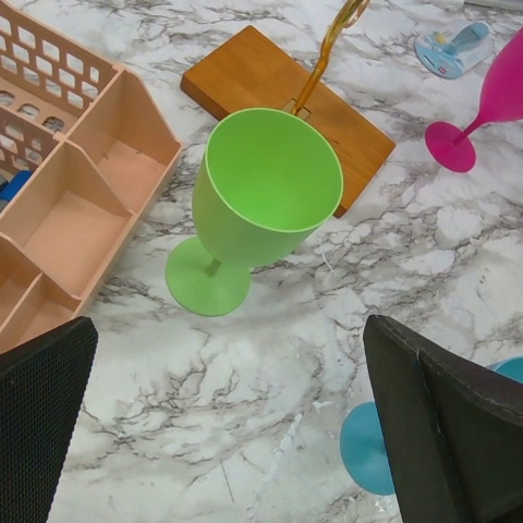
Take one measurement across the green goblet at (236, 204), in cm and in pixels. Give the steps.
True size ≈ 7.0 cm
Edge pixels: (200, 168), (285, 254)
Size in pixels = √((285 - 200)² + (254 - 168)²) = 121 px
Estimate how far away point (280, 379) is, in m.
0.395
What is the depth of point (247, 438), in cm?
36.7
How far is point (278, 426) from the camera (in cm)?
37.8
